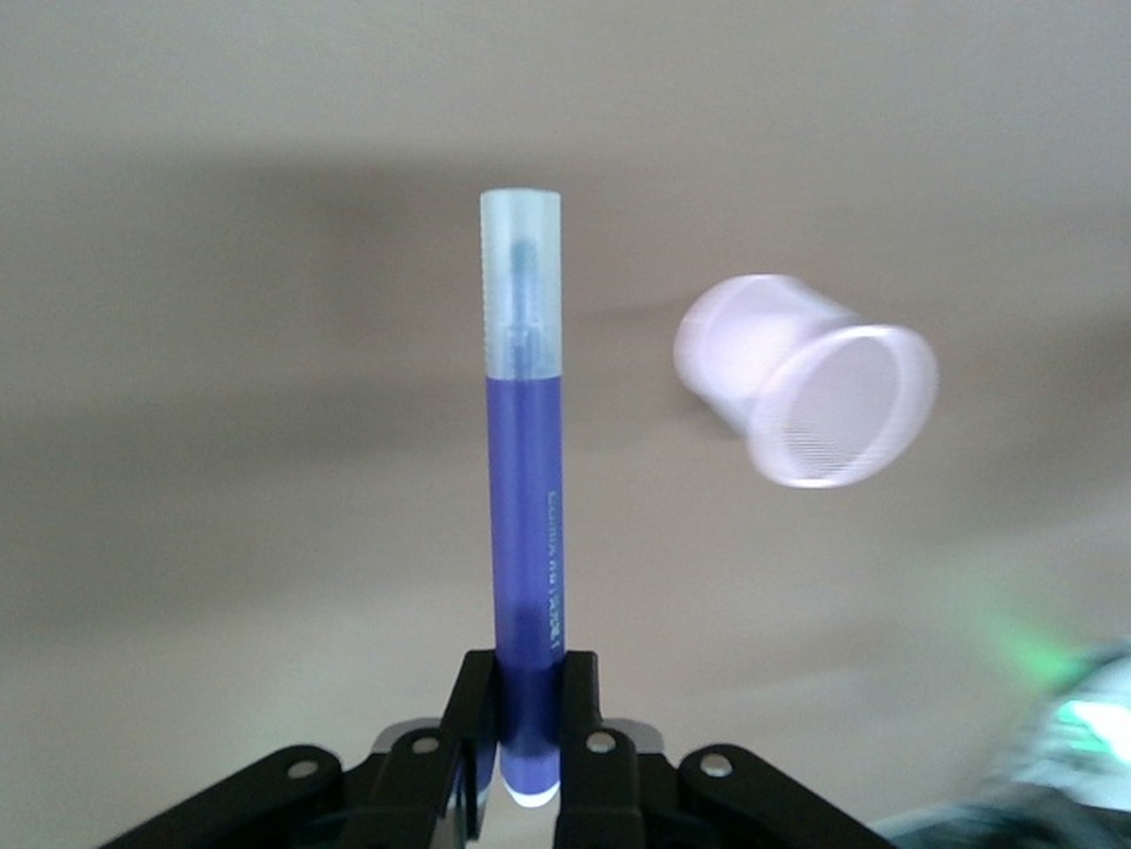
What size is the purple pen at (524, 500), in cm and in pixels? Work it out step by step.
True size ≈ 13.2 cm
Edge pixels: (520, 189), (528, 805)
Size in the image = √((528 − 520)² + (805 − 189)²) = 616 px
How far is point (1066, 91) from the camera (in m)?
0.38
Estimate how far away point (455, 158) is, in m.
0.32
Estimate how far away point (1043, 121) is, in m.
0.39
